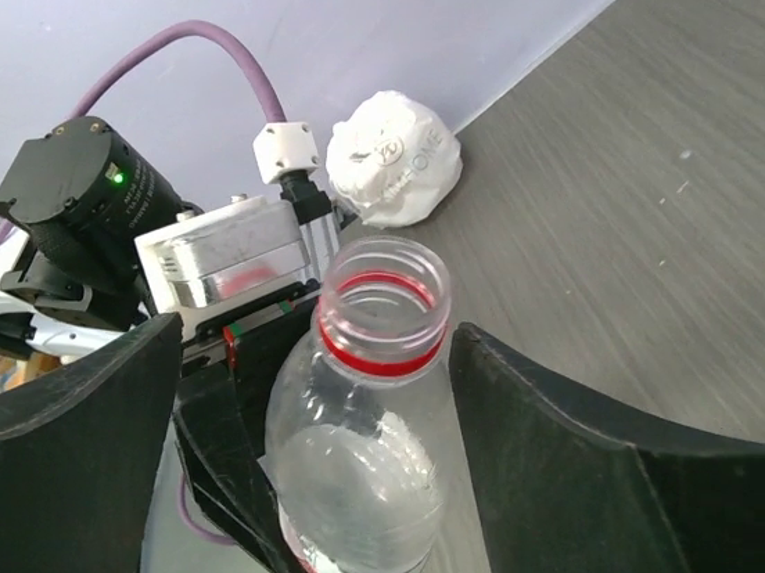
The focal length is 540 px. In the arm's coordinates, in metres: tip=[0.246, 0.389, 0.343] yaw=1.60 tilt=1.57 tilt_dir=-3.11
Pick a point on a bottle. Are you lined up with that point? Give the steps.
Bottle: pixel (363, 386)
Spot straight below the gripper: (679, 538)
Gap right in the image ≈ 0.013 m, after correcting for the viewing angle (in raw pixels, the point is left of the landing spot)
Gap up in the image ≈ -0.020 m, after correcting for the viewing angle (in raw pixels, the point is above the landing spot)
Image right, in the arm's axes = (cos(yaw), sin(yaw)) = (cos(1.60), sin(1.60)) = (-0.029, 1.000)
Image up, in the arm's axes = (-sin(yaw), cos(yaw)) = (-1.000, -0.029)
Move = gap right × image right + gap up × image up = 0.013 × (-0.029, 1.000) + (-0.020) × (-1.000, -0.029) = (0.020, 0.014) m
Target = tip + move = (0.246, 0.389) + (0.020, 0.014) = (0.266, 0.403) m
Length of the move = √(0.020² + 0.014²) = 0.024 m
Lined up (within 0.02 m)? 0.024 ≥ 0.02, so no
